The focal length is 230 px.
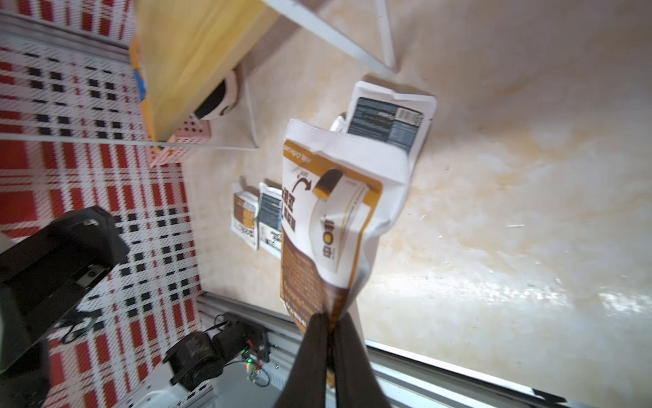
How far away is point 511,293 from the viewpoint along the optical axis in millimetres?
212

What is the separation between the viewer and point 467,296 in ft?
0.78

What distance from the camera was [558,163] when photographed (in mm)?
183

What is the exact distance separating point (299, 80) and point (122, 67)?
714mm

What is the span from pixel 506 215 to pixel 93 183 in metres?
0.91

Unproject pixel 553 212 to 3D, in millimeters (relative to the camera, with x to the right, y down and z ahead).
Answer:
(186, 9, 188)

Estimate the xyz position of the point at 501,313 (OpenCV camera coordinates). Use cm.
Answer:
(16.7, 10.2, 21.9)

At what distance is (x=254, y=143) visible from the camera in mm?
455

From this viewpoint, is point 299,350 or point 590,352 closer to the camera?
point 299,350

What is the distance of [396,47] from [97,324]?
885 mm

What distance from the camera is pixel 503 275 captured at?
215mm

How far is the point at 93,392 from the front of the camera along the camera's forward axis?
1.875ft

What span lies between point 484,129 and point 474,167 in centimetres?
3.3

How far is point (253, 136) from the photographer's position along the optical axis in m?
0.46

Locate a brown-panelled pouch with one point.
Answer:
(318,218)

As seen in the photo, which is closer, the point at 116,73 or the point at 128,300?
the point at 128,300

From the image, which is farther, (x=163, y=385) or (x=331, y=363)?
(x=163, y=385)

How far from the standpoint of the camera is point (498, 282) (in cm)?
21.8
